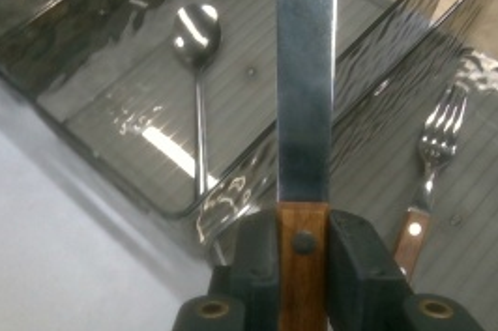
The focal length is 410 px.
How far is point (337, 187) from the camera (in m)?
0.264
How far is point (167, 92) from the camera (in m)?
0.295
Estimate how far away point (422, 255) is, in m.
0.246
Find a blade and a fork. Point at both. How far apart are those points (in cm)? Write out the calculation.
Blade: at (302, 182), depth: about 8.7 cm
Fork: at (442, 122), depth: about 28.1 cm
Offset in the image plane: about 12.9 cm
Depth offset = 28.1 - 8.7 = 19.4 cm
Total distance = sqrt(offset in the image plane^2 + depth offset^2) = sqrt(12.9^2 + 19.4^2) = 23.3 cm
